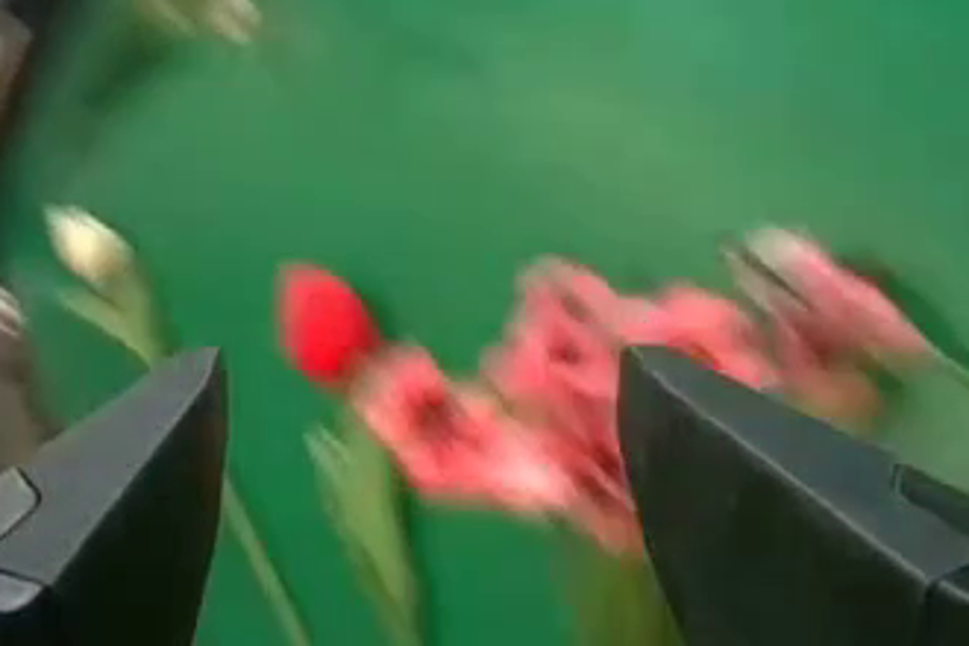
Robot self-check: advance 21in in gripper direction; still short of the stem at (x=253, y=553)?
no
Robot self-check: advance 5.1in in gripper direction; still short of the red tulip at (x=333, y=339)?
yes
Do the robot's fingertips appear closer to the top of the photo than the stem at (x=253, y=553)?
yes
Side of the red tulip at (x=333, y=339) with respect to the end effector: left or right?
left
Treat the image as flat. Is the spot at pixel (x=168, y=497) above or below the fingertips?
below
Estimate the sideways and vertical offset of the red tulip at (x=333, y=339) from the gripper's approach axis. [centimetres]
left 2.1, down 11.2
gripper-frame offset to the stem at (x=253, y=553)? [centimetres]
left 5.5, down 21.0, forward 22.9
